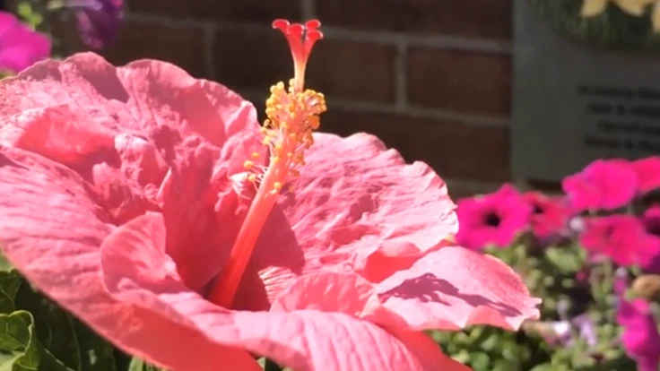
Relative to the camera, the pink petunia flower at (x=492, y=219) sits at a depth of 101 cm.
In the real world, the longest dimension of the pink petunia flower at (x=492, y=219) is about 5 cm.
